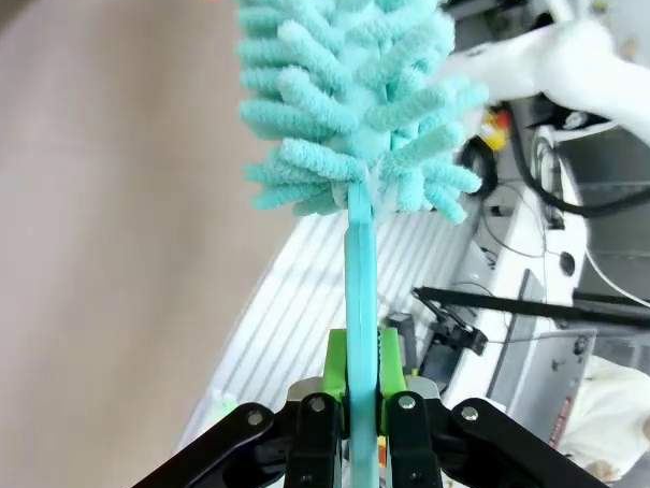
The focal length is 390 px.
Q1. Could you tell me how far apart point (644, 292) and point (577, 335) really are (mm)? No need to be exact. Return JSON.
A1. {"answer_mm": 1837}

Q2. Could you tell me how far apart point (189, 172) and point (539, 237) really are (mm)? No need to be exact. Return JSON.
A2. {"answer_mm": 898}

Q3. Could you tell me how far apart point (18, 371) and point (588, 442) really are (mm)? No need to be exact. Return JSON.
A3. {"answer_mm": 1597}

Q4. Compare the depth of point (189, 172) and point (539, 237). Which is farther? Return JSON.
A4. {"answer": "point (539, 237)"}

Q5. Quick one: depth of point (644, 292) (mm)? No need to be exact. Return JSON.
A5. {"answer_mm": 1944}

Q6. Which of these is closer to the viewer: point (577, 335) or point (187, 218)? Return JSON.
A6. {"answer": "point (187, 218)"}

